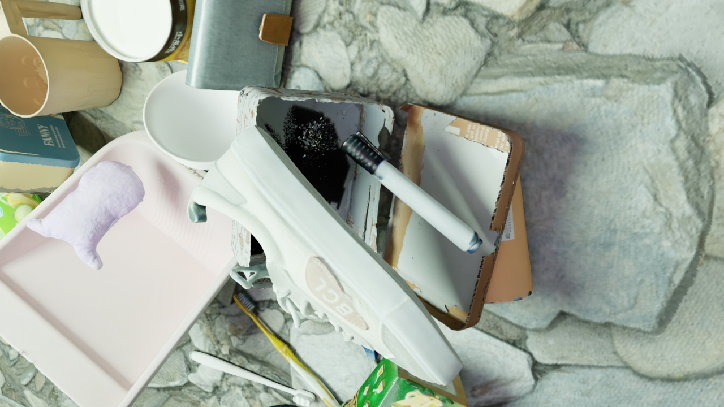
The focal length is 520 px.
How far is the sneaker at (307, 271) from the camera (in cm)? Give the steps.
Opposite edges: (229, 146), (448, 385)
Real size across the view ≈ 24.1 cm
Apparent size = √((448 − 229)² + (385 − 146)²) = 324 px
Distance = focal length × real size ÷ apparent size = 520 × 24.1 ÷ 324 = 38.7 cm
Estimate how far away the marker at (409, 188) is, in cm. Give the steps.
Opposite edges: (347, 138), (476, 249)
Real size across the view ≈ 13.0 cm
Apparent size = √((476 − 347)² + (249 − 138)²) = 170 px
Distance = focal length × real size ÷ apparent size = 520 × 13.0 ÷ 170 = 39.8 cm
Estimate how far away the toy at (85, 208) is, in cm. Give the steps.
Opposite edges: (131, 167), (76, 254)
Real size across the view ≈ 10.6 cm
Apparent size = √((131 − 76)² + (254 − 167)²) = 103 px
Distance = focal length × real size ÷ apparent size = 520 × 10.6 ÷ 103 = 53.5 cm
